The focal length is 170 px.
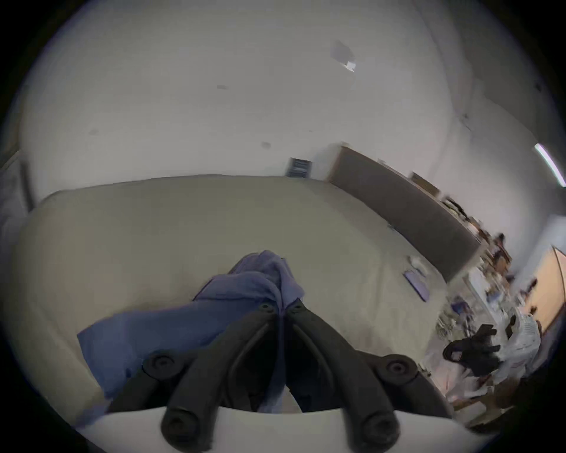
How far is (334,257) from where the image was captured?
50.7 centimetres

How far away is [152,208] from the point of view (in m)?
0.44

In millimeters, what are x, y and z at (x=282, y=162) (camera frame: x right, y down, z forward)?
(-4, -429, 1062)

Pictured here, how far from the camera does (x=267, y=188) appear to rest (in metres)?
0.81

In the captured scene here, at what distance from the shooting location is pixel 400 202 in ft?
2.68

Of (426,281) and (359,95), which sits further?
(359,95)

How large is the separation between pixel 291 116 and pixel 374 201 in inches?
29.04

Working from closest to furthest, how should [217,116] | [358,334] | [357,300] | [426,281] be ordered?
[358,334] → [357,300] → [426,281] → [217,116]

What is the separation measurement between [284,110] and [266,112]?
117 millimetres

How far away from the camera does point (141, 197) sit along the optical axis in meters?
0.47

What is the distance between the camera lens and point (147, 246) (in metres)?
0.32

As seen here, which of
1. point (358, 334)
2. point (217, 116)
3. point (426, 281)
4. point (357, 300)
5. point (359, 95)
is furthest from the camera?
point (359, 95)

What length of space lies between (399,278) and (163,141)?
1.19m

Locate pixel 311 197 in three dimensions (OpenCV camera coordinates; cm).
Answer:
(14.6, -15.6, 86.3)

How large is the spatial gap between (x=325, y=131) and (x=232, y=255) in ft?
3.55

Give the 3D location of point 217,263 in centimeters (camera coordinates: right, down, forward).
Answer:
(-15.4, 8.5, 36.4)

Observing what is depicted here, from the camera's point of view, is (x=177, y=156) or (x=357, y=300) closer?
(x=357, y=300)

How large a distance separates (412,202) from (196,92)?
1.25 m

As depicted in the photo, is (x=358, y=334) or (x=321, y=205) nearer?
(x=358, y=334)

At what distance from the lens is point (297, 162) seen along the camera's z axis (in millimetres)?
1118

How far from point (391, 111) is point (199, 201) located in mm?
1822

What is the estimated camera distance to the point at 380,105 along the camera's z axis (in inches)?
41.86

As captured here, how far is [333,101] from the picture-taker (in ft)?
2.97
